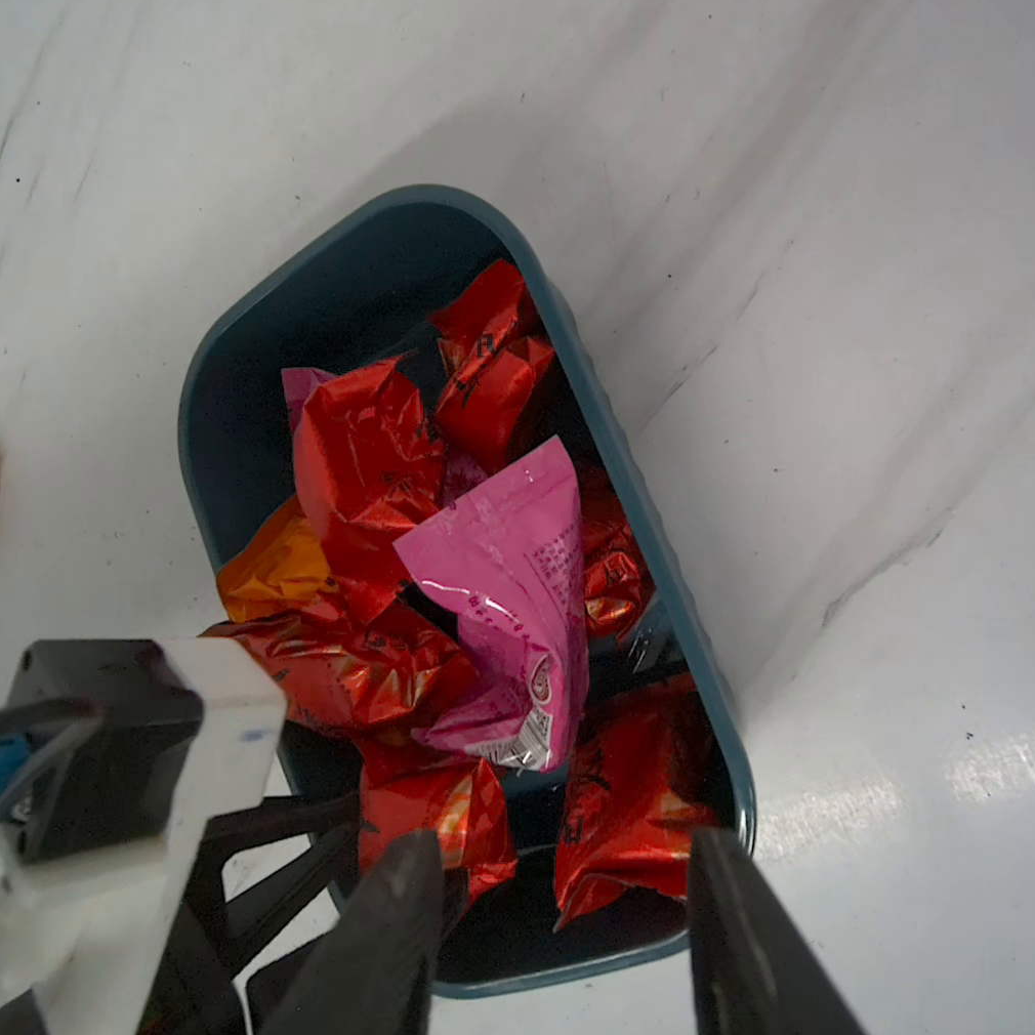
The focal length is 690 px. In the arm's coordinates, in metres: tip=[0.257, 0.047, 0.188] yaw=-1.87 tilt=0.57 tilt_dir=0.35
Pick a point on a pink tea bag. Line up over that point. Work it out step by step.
Pink tea bag: pixel (490, 557)
Going straight down, the gripper lands at: (704, 675)
Gap right in the picture ≈ -0.057 m
Gap up in the picture ≈ 0.028 m
Picture right, in the arm's axes = (cos(yaw), sin(yaw)) = (cos(-1.87), sin(-1.87)) = (-0.295, -0.956)
Picture up, in the arm's axes = (-sin(yaw), cos(yaw)) = (0.956, -0.295)
Move = gap right × picture right + gap up × picture up = -0.057 × (-0.295, -0.956) + 0.028 × (0.956, -0.295) = (0.044, 0.046) m
New position = tip + move = (0.257, 0.047) + (0.044, 0.046) = (0.301, 0.093) m
Length of the move = √(0.044² + 0.046²) = 0.064 m
Lined up before the move (within 0.02 m)? 0.064 ≥ 0.02, so no
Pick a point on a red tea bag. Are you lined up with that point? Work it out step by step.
Red tea bag: pixel (633, 809)
Going straight down, the gripper lands at: (704, 675)
Gap right in the picture ≈ -0.022 m
Gap up in the picture ≈ -0.042 m
Picture right, in the arm's axes = (cos(yaw), sin(yaw)) = (cos(-1.87), sin(-1.87)) = (-0.295, -0.956)
Picture up, in the arm's axes = (-sin(yaw), cos(yaw)) = (0.956, -0.295)
Move = gap right × picture right + gap up × picture up = -0.022 × (-0.295, -0.956) + (-0.042) × (0.956, -0.295) = (-0.034, 0.033) m
New position = tip + move = (0.257, 0.047) + (-0.034, 0.033) = (0.223, 0.080) m
Length of the move = √((-0.034)² + 0.033²) = 0.047 m
Lined up (within 0.02 m)? 0.047 ≥ 0.02, so no
